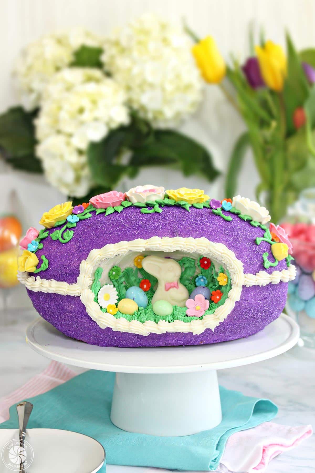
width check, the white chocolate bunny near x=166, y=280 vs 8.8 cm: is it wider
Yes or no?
No
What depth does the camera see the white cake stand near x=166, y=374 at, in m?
0.751
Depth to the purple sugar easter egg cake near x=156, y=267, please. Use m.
0.754
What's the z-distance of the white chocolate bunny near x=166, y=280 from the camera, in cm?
75.2
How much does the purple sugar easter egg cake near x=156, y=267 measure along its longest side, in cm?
26.4
